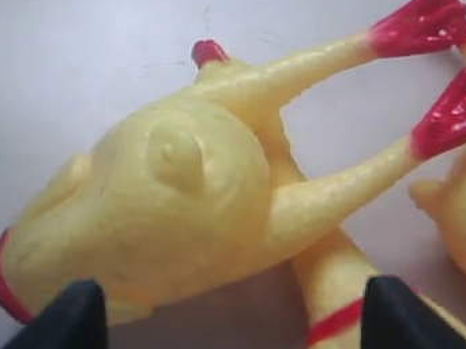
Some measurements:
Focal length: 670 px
the feet-up chicken at pixel (x=334, y=271) horizontal side vs hand:
Right.
the feet-up chicken at pixel (x=334, y=271) camera range:
29.0 cm.
